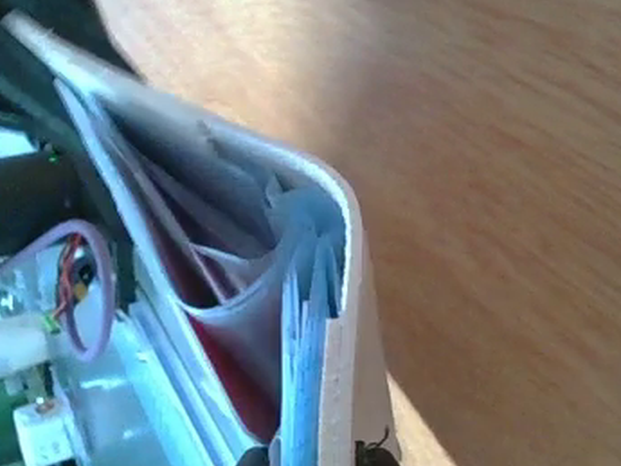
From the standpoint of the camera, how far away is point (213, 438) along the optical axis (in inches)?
12.75

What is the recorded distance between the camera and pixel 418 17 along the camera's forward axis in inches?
5.51

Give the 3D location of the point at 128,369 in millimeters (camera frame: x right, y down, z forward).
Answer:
(-118, 89, 460)

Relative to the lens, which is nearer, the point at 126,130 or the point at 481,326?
the point at 126,130

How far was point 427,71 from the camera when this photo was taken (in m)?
0.141

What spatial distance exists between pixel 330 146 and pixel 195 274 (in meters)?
0.066

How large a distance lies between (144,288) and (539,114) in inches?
11.91

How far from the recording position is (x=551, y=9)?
0.365 feet

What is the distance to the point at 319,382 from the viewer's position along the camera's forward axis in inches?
3.27

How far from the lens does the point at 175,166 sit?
0.406 feet

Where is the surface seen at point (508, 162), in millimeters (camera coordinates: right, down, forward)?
(36, -13, 127)

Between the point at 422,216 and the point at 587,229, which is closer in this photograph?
the point at 587,229

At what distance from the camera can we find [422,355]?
165mm

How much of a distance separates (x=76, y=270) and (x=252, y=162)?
1.142 feet

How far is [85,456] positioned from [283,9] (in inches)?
26.63

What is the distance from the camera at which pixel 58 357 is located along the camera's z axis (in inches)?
30.60

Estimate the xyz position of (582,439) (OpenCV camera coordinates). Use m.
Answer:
(0.049, 0.037, 0.126)

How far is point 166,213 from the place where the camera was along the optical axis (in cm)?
12.3

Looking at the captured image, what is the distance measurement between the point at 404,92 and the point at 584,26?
0.157ft

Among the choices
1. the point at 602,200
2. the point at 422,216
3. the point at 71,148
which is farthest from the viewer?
the point at 422,216

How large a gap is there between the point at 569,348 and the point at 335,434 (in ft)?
0.208

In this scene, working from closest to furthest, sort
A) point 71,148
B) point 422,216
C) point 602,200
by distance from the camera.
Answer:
point 602,200, point 71,148, point 422,216

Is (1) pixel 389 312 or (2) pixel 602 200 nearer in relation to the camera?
(2) pixel 602 200
